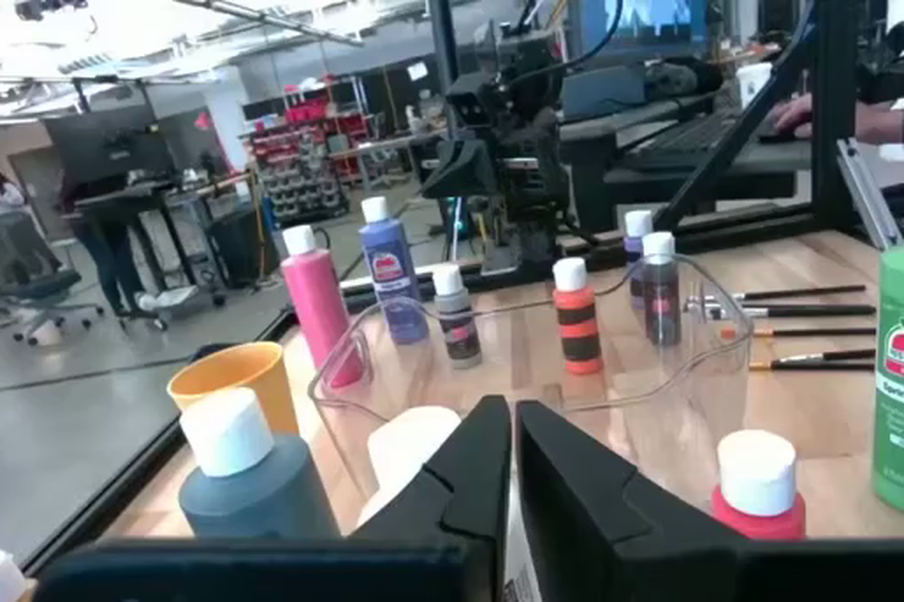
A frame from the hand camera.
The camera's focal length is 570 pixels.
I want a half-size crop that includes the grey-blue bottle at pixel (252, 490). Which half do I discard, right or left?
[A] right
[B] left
[A] right
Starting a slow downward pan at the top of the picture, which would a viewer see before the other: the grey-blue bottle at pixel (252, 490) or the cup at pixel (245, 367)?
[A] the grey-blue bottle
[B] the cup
[B] the cup
